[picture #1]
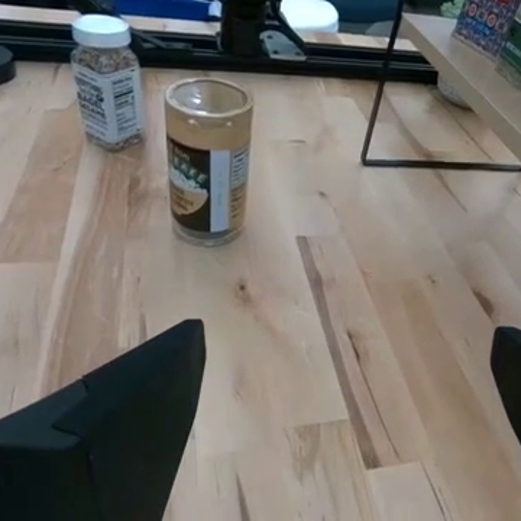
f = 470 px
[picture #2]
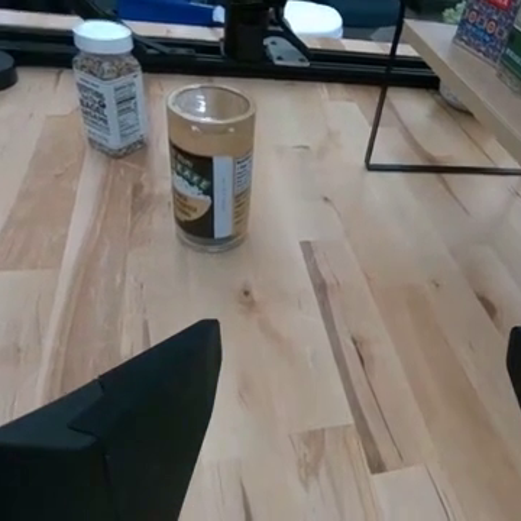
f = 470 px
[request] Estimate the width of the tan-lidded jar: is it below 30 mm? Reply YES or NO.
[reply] NO
